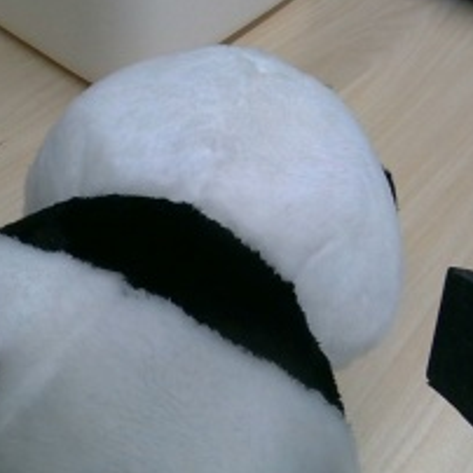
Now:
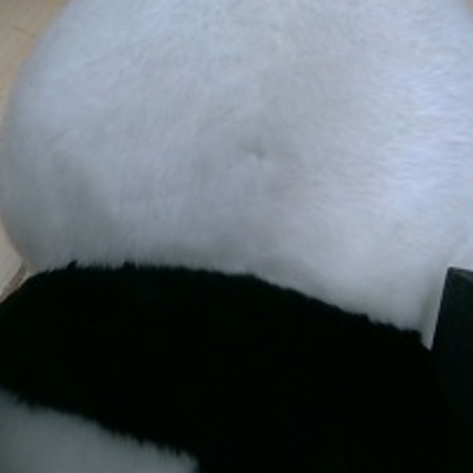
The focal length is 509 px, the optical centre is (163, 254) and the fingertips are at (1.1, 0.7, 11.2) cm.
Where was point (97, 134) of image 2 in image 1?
[118, 122]
